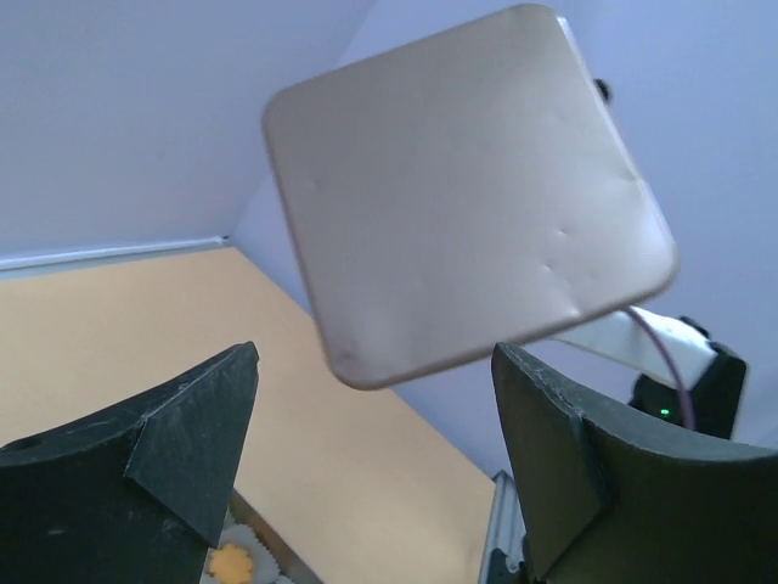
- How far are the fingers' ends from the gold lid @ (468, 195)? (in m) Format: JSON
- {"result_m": 0.130}
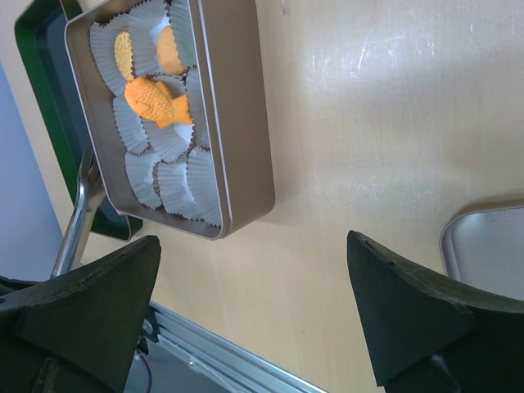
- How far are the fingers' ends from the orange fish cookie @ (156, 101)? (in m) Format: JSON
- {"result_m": 0.188}
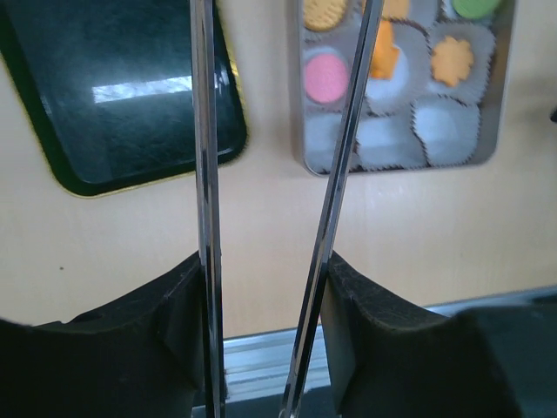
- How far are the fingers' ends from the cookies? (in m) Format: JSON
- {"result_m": 0.210}
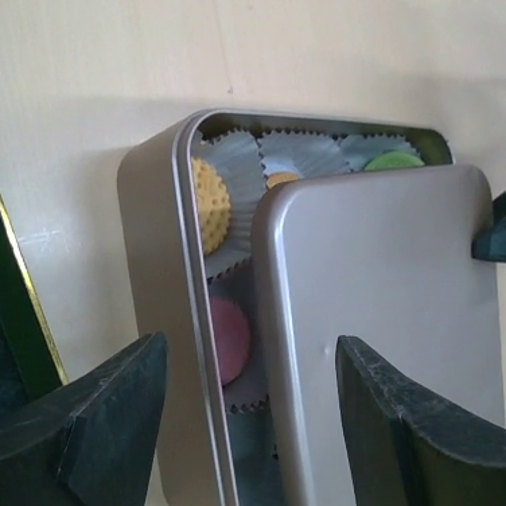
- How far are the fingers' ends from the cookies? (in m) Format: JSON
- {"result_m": 0.082}
